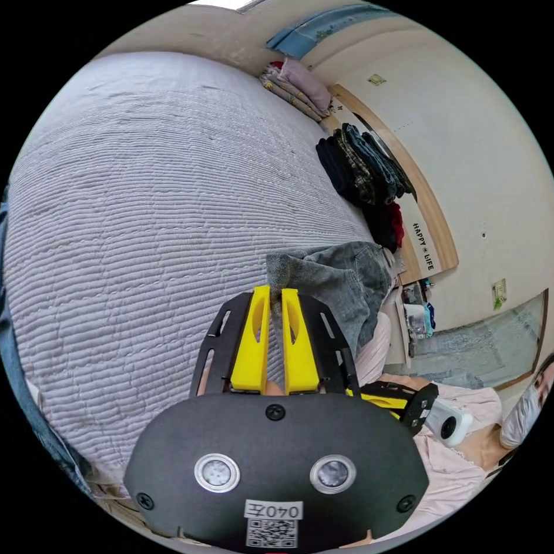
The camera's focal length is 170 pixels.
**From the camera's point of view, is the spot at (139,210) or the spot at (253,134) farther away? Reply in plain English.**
The farther one is the spot at (253,134).

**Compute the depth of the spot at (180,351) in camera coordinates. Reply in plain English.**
Looks like 16.8cm.

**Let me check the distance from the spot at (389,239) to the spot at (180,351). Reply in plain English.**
Around 119.9cm, point to point.

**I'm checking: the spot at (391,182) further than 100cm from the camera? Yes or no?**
no

